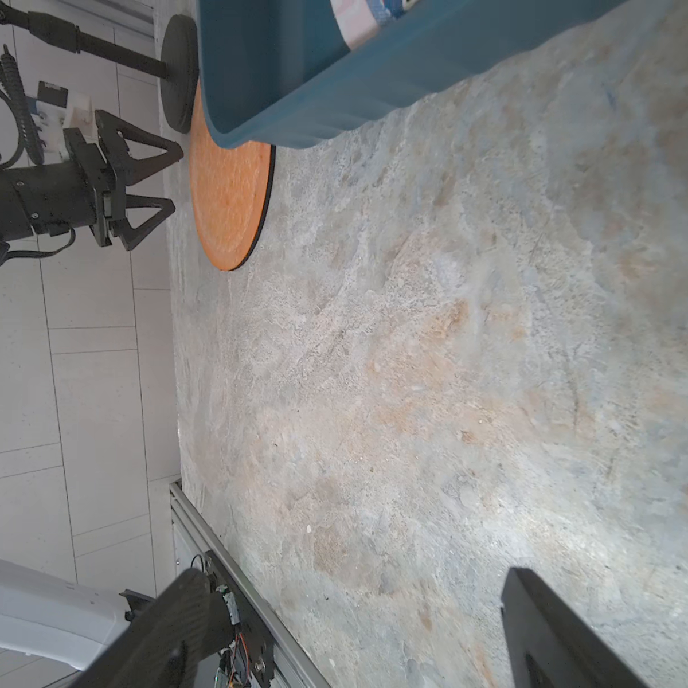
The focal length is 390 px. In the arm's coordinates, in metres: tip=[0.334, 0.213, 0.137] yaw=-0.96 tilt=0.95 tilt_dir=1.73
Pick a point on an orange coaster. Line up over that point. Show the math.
Orange coaster: at (230, 175)
Going straight down, the gripper lands at: (573, 468)
Gap right in the image ≈ -0.341 m
Gap up in the image ≈ 0.200 m
Image right, in the arm's axes = (cos(yaw), sin(yaw)) = (cos(-0.96), sin(-0.96)) = (0.574, -0.819)
Image up, in the arm's axes = (-sin(yaw), cos(yaw)) = (0.819, 0.574)
Move = gap right × image right + gap up × image up = -0.341 × (0.574, -0.819) + 0.200 × (0.819, 0.574) = (-0.032, 0.394) m
Goal = tip + move = (0.334, 0.213) + (-0.032, 0.394) = (0.302, 0.607) m
Length of the move = √((-0.032)² + 0.394²) = 0.395 m
Lined up to begin with (within 0.02 m)? 0.395 ≥ 0.02, so no
